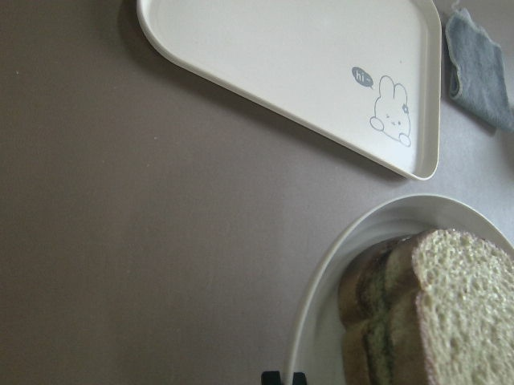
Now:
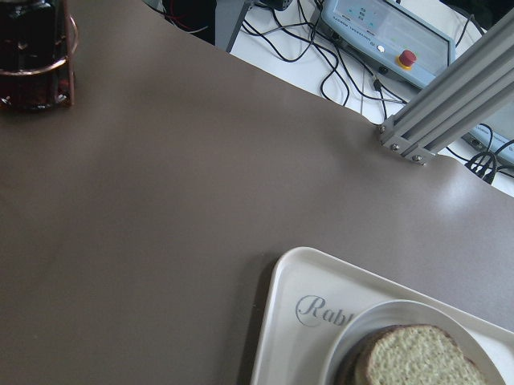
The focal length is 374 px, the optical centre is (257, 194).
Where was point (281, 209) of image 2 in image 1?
out of view
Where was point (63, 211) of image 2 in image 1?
out of view
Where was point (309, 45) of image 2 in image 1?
out of view
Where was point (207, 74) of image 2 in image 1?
out of view
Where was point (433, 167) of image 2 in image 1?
out of view
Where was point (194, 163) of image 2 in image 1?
out of view
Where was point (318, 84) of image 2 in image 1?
out of view
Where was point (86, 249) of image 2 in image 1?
out of view
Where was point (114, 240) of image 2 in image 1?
out of view
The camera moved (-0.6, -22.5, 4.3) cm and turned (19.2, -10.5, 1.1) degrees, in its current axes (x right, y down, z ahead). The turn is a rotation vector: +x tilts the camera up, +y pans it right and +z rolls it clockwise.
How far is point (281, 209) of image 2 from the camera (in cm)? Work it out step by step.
In image 1: out of view, so can't triangulate
Depth: about 34.9 cm
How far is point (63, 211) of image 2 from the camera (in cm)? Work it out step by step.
In image 1: out of view, so can't triangulate
Depth: about 27.4 cm
